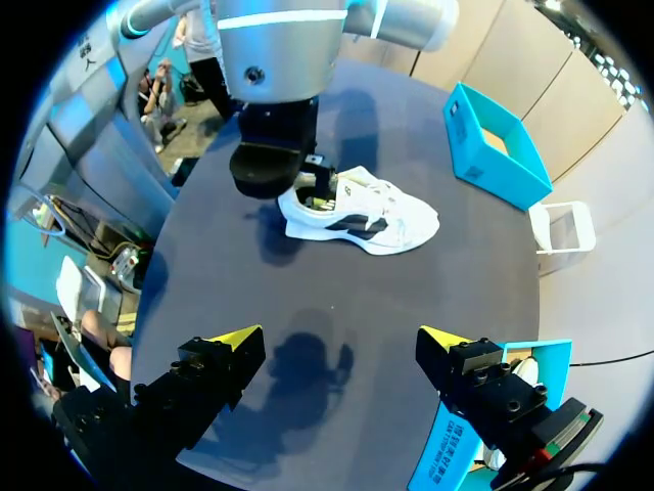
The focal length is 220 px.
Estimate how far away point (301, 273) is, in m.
0.364
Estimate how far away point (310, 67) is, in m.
0.111
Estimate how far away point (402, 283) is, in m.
0.379
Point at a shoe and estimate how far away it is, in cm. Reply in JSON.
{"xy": [369, 218], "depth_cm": 32.6}
